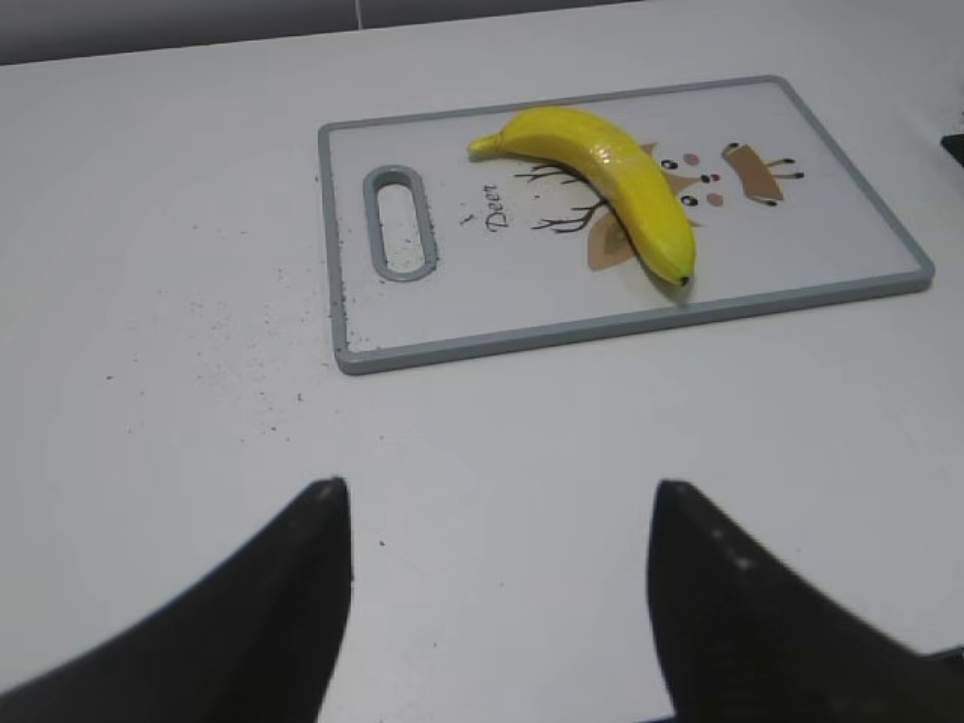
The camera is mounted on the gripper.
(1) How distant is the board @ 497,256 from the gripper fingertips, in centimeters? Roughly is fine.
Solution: 35
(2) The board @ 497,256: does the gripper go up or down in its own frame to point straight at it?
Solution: down
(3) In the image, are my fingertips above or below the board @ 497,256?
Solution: below
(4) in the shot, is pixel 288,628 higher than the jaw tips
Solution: no
